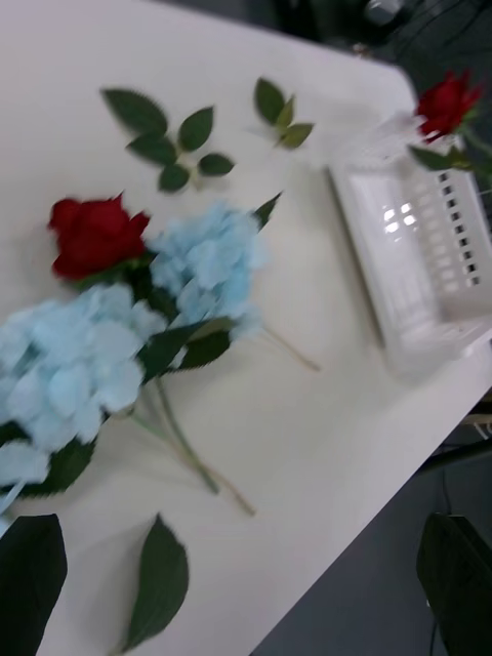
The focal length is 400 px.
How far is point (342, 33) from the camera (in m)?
1.922
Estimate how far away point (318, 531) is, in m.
0.494
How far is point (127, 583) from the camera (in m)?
0.348
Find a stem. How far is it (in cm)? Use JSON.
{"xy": [179, 436], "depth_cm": 39.9}
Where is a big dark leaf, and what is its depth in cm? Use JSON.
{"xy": [164, 575], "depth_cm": 34.6}
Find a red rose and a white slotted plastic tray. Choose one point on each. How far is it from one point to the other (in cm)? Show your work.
Red rose: pixel (89, 238), depth ≈ 32.7 cm
White slotted plastic tray: pixel (425, 258), depth ≈ 77.1 cm
Gap across the image ≈ 48.0 cm
Depth gap = 77.1 - 32.7 = 44.4 cm
Straight-line distance = √(gap across the image² + depth gap²) = √(48.0² + 44.4²) = 65.4 cm
